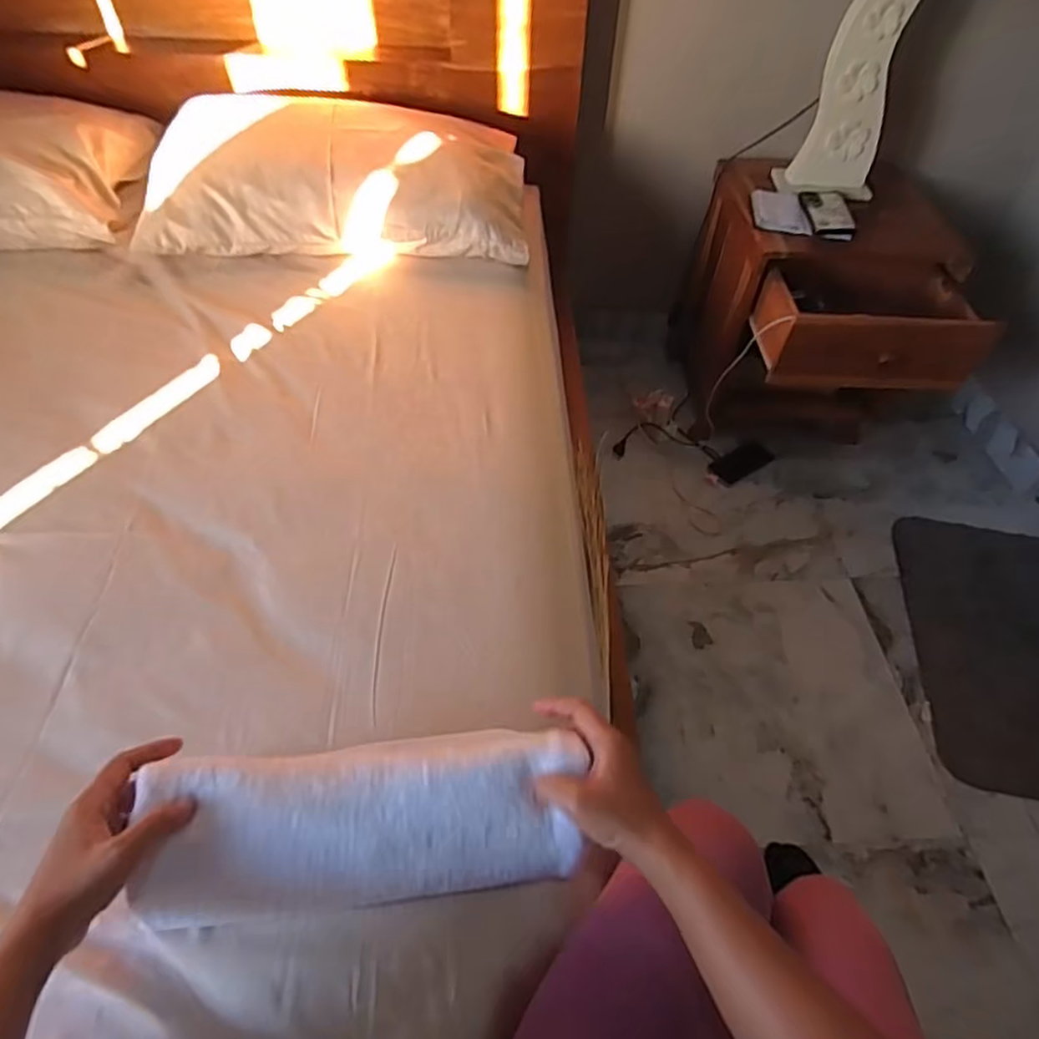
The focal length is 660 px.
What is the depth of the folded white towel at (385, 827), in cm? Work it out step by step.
Edges: (126, 887), (584, 845)
Real span ≈ 35.1 cm
Span in the image = sqrt((584 - 126)^2 + (887 - 845)^2) = 460 px
Distance = focal length * real span / span in the image = 660 * 35.1 / 460 = 50.4 cm
